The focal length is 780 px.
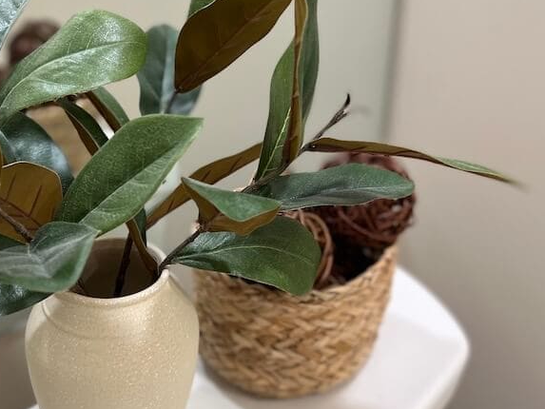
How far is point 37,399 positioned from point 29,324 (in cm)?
5

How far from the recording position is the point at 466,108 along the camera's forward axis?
2.94 feet

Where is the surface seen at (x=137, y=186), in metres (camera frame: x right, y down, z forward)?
(-0.07, -0.01, 0.39)

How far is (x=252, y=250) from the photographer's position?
48 cm

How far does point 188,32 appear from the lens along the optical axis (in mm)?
459

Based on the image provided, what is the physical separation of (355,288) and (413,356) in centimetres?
14

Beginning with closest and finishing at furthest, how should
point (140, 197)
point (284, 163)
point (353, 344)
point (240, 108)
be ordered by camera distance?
point (140, 197), point (284, 163), point (353, 344), point (240, 108)

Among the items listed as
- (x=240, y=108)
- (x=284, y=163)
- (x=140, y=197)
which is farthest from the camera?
(x=240, y=108)

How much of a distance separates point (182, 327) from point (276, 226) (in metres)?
0.09

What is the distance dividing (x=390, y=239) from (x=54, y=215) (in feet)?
0.97

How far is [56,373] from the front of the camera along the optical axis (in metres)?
0.47

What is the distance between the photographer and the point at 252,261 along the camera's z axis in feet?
1.54

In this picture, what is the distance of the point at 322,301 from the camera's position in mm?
571

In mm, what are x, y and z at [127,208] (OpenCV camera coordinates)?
(-73, 2, 390)

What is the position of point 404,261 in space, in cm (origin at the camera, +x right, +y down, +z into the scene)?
(18, 8, 106)

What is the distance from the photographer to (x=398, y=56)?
0.95 meters

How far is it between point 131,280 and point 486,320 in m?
0.58

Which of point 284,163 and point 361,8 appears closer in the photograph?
point 284,163

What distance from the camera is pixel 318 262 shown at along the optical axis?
1.58 feet

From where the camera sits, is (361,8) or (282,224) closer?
(282,224)

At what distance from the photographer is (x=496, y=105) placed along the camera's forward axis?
34.0 inches

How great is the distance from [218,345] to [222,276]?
0.08 m

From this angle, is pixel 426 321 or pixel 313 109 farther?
pixel 313 109
